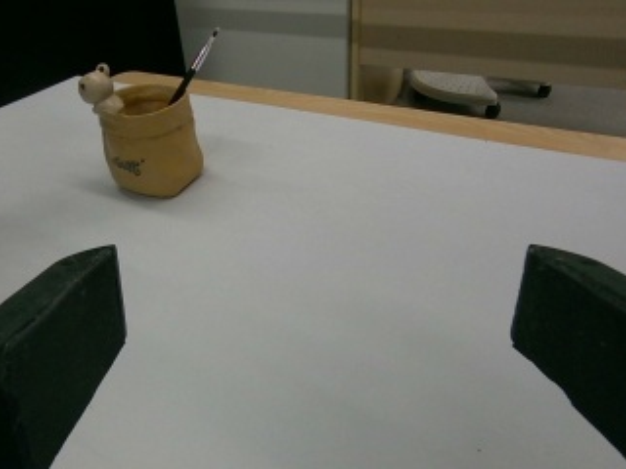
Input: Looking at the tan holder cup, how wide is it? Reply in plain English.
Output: A gripper closing on the tan holder cup needs an opening of about 3.1 inches.
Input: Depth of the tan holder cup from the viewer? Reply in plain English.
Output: The range from the camera to the tan holder cup is 13.0 inches.
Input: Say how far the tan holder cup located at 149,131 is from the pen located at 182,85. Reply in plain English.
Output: Straight-line distance, the tan holder cup located at 149,131 to the pen located at 182,85: 2.1 inches.
